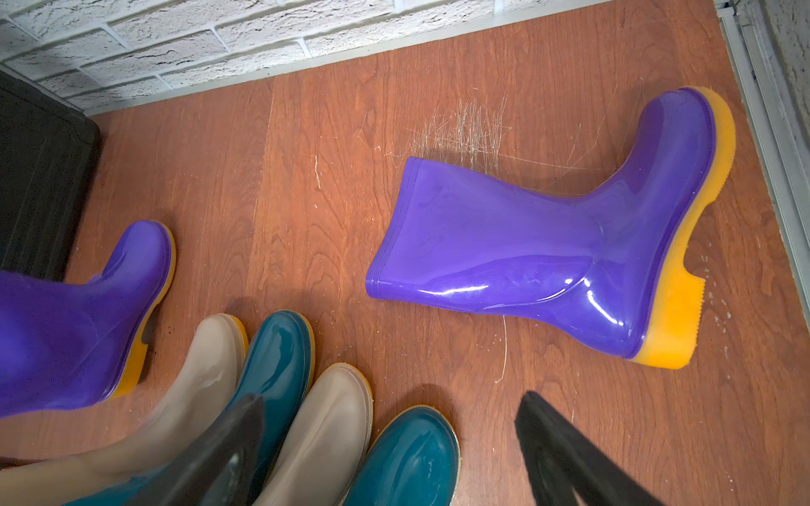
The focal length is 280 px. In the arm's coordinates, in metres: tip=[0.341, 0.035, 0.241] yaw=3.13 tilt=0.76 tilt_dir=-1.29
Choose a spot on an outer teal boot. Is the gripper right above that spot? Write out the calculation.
Outer teal boot: pixel (409, 471)
Spot straight below the gripper: (447, 354)
Gap right in the picture ~ -0.034 m
Gap up in the picture ~ -0.092 m
Picture right, in the arm's axes = (cos(yaw), sin(yaw)) = (cos(3.13), sin(3.13)) = (-1.000, 0.012)
Picture up, in the arm's axes = (-sin(yaw), cos(yaw)) = (-0.012, -1.000)
Move = gap right * picture right + gap up * picture up = -0.034 * (-1.000, 0.012) + (-0.092) * (-0.012, -1.000) = (0.035, 0.092) m
Target = tip + move = (0.341, 0.035) + (0.035, 0.092) = (0.376, 0.127) m
Length of the move = sqrt(0.035**2 + 0.092**2) = 0.098 m
Lined up (within 0.02 m)? 0.098 >= 0.02, so no
